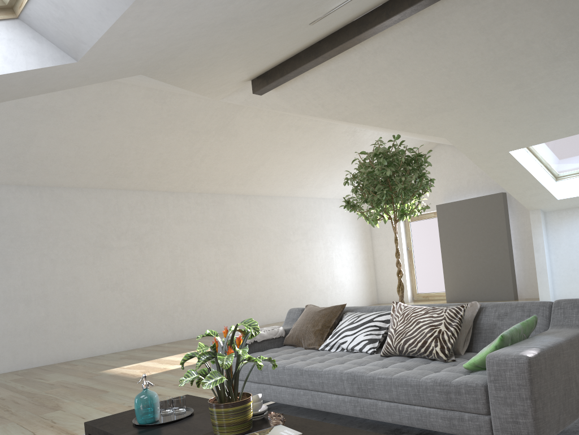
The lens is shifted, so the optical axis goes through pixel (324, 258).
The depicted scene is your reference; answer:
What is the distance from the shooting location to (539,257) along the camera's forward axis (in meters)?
9.23

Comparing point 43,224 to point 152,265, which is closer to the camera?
point 43,224

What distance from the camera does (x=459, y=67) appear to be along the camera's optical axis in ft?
19.5

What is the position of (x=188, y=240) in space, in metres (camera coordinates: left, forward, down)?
(2.59, 9.57, -0.36)

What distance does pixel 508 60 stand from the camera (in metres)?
5.71

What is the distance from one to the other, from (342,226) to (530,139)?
607 cm

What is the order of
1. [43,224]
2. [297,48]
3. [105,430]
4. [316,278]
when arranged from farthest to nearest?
[316,278], [43,224], [297,48], [105,430]

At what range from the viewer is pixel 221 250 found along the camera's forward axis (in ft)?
33.0

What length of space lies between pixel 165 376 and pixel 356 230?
8.07 metres

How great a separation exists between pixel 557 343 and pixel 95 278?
7.70m

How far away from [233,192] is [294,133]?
2.00 meters

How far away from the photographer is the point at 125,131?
7.38 m

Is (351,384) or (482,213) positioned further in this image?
(482,213)

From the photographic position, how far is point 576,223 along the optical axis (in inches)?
350

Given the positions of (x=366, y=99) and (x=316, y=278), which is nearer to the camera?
(x=366, y=99)

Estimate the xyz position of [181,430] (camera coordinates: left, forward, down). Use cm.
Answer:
(65, 230, 78)

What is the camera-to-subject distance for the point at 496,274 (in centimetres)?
1059

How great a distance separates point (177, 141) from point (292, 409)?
5741mm

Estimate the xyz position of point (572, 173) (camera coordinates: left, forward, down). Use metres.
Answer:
(-4.20, 8.50, -1.46)

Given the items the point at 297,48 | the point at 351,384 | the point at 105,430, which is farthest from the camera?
the point at 297,48

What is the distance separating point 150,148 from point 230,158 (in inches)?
60.8

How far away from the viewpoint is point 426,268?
12447 millimetres

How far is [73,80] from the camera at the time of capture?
360 centimetres
